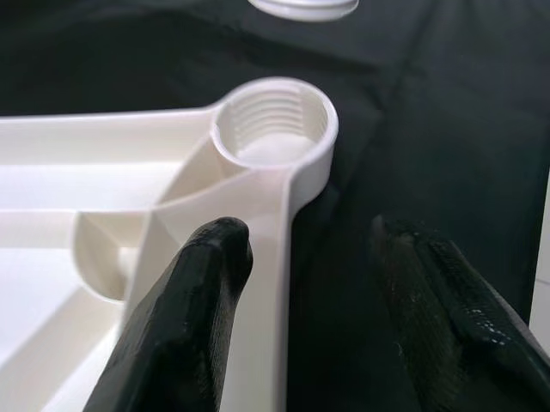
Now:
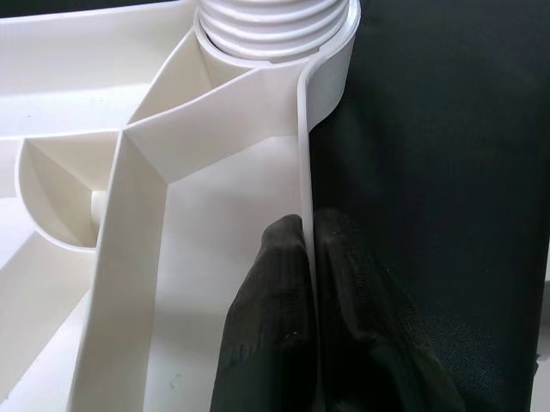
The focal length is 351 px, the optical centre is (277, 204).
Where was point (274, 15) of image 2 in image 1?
[271, 124]
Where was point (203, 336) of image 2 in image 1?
hidden
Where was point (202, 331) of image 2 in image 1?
hidden
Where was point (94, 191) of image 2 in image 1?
[119, 249]
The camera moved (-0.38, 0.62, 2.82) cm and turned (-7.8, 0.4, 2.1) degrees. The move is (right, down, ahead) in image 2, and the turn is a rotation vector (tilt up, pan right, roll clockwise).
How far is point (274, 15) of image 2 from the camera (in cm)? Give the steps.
In image 1: (271, 124)
Lens distortion: small
With the camera's turn undone = (271, 124) rotated by (7.8, -0.4, -2.1) degrees = (264, 72)
Disparity in y = 72 − 15 = 57 px
Pixels from centre = 72 − 204 = -132 px
Depth = (focal length × move down − pixels from centre × move ahead) ÷ disparity = (351 × 0.62 − (-132) × 2.82) ÷ 57 = (217.62 − (-372.24)) ÷ 57 = 589.86 ÷ 57 = 10.3 cm
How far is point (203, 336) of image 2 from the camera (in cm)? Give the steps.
In image 1: hidden, so can't triangulate
Depth by eye ≈ 11.8 cm
